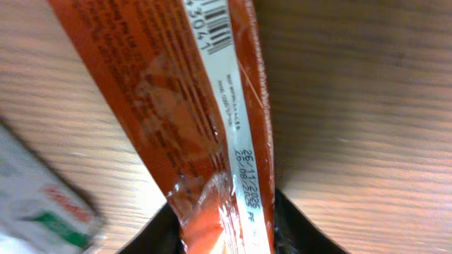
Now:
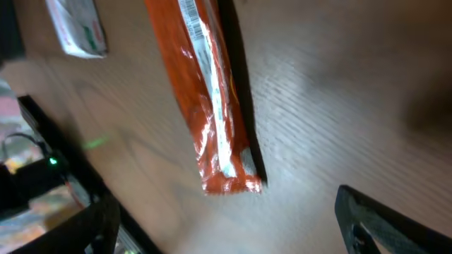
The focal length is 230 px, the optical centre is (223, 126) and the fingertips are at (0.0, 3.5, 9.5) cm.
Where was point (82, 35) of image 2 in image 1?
[47, 236]
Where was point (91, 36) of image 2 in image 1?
[65, 226]
